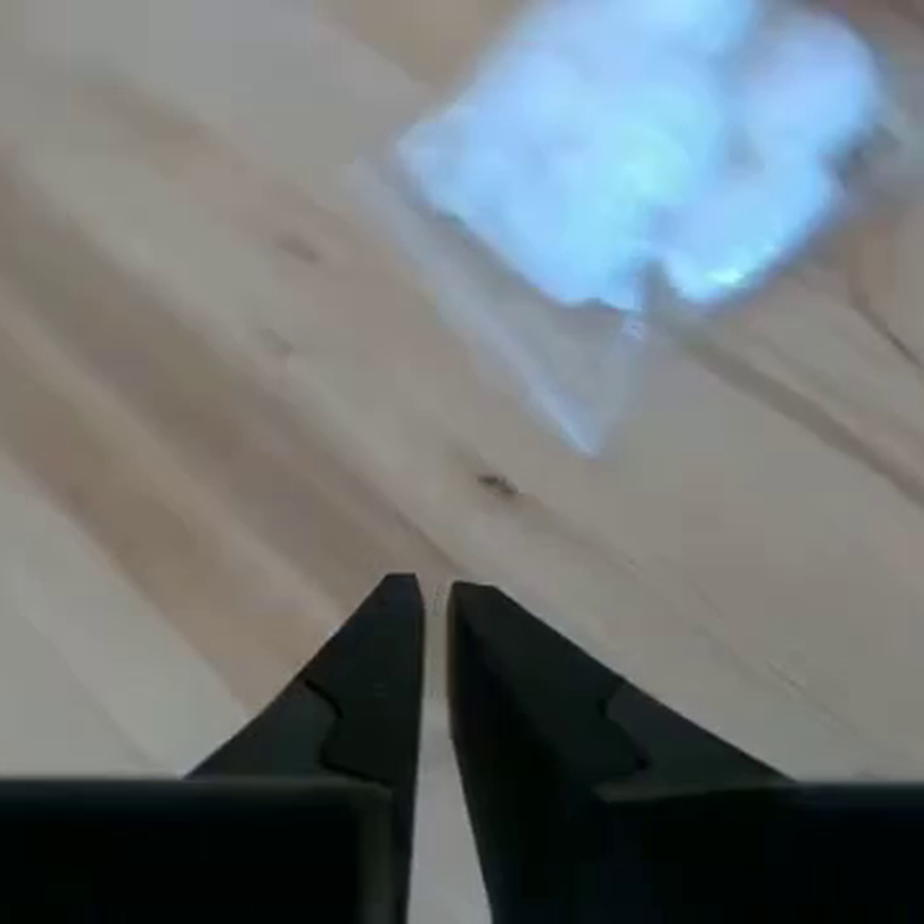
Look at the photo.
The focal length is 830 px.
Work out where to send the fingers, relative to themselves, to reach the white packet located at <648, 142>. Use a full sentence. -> Measured from the fingertips in the gripper frame, the white packet located at <648, 142> lies 4.9 cm to the right, 5.8 cm up and 8.6 cm forward.
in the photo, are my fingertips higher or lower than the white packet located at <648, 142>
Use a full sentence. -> In the photo, the fingertips appear lower than the white packet located at <648, 142>.
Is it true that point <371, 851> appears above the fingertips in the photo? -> No.
